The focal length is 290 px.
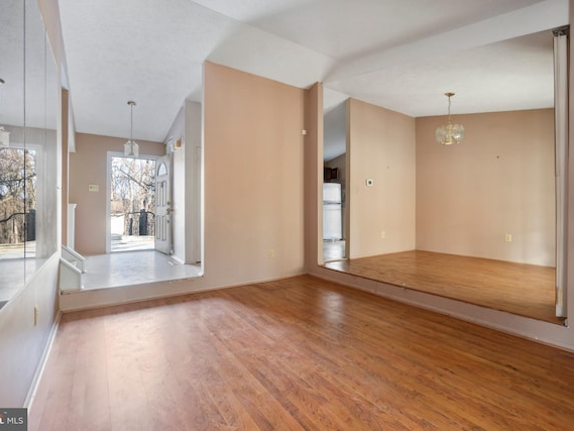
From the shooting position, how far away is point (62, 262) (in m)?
2.91

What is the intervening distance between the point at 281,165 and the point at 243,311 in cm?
230

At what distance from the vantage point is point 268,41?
360 centimetres

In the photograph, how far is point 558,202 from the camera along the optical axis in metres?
2.40

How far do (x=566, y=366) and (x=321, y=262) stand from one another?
290 centimetres

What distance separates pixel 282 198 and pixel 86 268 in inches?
126

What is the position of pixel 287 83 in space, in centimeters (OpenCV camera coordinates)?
(0, -203, 444)

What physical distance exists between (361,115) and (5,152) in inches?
198

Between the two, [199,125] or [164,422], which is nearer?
[164,422]

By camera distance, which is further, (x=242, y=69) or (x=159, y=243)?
(x=159, y=243)

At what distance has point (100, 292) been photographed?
10.1 ft

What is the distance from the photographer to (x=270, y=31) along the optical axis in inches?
136

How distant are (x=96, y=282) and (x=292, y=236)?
8.73 ft

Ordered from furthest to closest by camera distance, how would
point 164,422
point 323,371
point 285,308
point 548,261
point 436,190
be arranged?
point 436,190 > point 548,261 > point 285,308 > point 323,371 > point 164,422

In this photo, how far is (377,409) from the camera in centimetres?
155

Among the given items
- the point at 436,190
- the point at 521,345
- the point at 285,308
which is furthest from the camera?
the point at 436,190

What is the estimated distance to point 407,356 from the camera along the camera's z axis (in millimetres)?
2105

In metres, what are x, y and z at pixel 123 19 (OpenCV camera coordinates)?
(-1.65, -1.98, 2.88)

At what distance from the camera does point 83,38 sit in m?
3.10

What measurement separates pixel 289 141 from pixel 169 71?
6.26 feet

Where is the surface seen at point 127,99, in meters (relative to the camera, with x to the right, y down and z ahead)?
(-2.59, -1.88, 4.63)

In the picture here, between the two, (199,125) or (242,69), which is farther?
(199,125)

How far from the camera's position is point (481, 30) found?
9.99 feet
